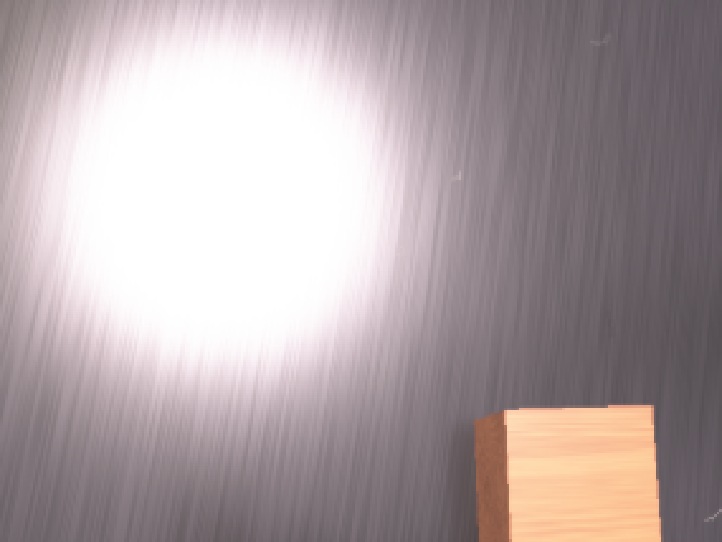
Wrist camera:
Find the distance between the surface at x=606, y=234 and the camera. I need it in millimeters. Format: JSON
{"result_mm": 290}
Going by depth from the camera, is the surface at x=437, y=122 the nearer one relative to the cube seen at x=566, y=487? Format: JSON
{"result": false}
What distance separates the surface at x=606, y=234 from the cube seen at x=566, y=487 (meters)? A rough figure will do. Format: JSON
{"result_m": 0.07}
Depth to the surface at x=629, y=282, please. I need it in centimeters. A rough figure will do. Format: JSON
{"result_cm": 29}
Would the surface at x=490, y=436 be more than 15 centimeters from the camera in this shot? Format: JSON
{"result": true}
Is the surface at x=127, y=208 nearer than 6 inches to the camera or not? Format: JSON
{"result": false}
